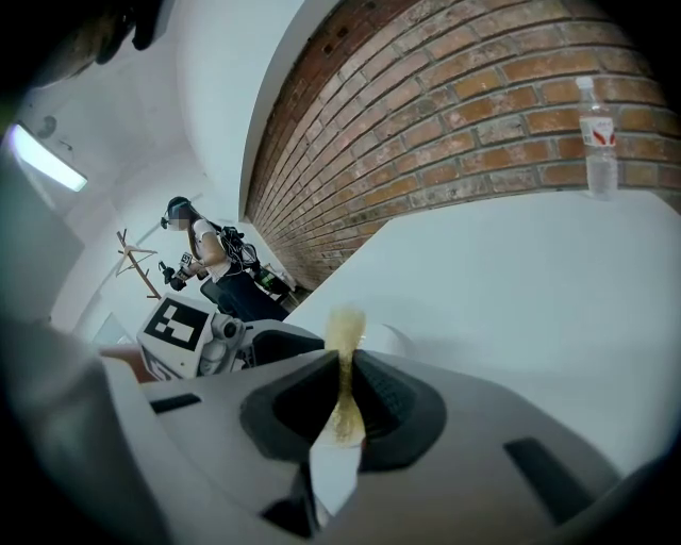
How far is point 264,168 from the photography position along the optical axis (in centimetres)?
95.2

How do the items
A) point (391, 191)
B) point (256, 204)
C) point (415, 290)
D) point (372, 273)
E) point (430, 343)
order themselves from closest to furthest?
1. point (430, 343)
2. point (415, 290)
3. point (372, 273)
4. point (391, 191)
5. point (256, 204)

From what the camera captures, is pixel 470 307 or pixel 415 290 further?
pixel 415 290

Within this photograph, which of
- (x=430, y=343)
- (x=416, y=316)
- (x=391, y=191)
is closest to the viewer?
(x=430, y=343)

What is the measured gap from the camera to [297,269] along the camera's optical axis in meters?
1.998

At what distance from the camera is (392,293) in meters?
0.253

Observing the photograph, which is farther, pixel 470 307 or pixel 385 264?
pixel 385 264

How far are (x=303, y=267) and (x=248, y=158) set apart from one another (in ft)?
3.875

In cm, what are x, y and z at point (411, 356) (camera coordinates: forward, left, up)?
(15.3, -7.0, -8.9)

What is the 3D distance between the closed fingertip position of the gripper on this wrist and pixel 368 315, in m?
0.140

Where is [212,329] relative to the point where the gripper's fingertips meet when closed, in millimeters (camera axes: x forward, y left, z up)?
(28, 132, -7)

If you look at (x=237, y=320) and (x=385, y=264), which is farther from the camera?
(x=385, y=264)

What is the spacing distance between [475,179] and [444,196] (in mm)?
102

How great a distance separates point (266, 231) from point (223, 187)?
28.36 inches

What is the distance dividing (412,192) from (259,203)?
1.534 m

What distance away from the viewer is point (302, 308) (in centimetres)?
36.4

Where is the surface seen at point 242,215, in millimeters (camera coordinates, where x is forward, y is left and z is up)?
(1915, 1417, 776)

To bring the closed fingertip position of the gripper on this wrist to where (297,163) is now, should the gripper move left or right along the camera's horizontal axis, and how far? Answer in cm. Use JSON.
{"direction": "left", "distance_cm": 24.2}

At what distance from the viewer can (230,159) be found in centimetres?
86.2

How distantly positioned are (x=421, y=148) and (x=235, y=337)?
0.570 meters

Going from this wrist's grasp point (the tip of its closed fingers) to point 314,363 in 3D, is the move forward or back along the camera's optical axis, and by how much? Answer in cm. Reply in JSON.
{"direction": "back", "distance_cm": 2.5}

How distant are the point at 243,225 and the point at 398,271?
8.341ft

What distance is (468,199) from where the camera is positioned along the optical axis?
36.0cm

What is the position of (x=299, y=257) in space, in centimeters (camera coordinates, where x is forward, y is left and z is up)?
(162.4, 47.7, 15.7)

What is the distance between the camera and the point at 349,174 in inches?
22.65

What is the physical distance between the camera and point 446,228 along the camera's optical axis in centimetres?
32.3

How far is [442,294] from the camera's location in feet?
0.640
